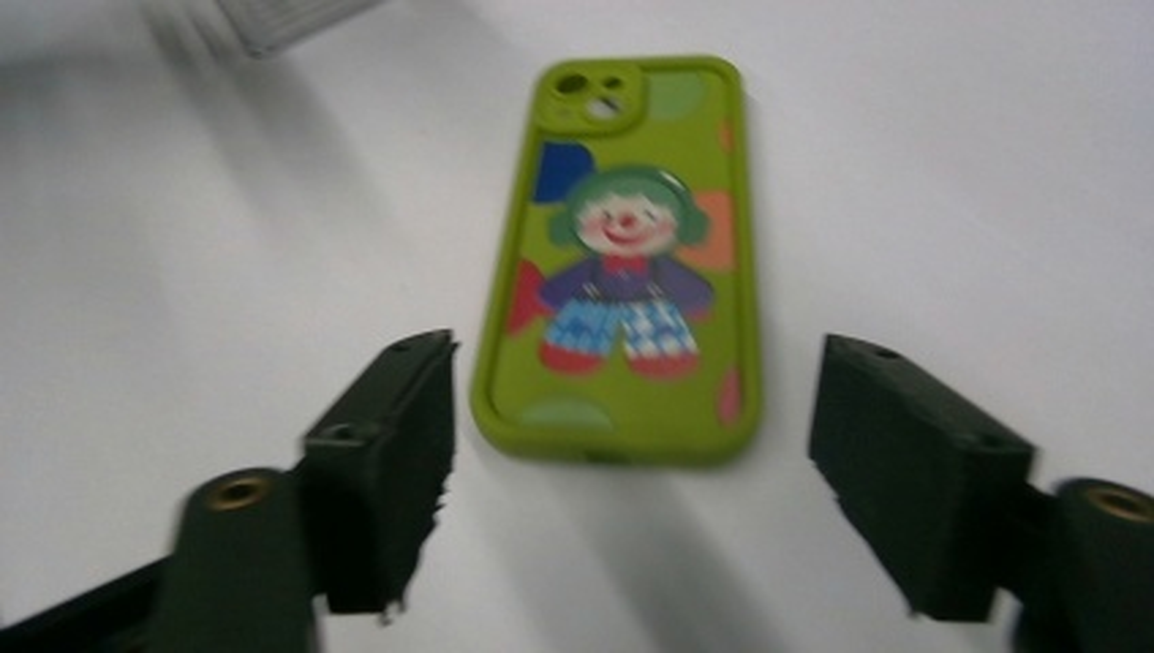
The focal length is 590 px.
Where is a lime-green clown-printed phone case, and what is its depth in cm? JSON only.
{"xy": [619, 376], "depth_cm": 15.4}
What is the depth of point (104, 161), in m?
0.250
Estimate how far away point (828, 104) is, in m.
0.213
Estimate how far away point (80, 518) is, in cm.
16.7
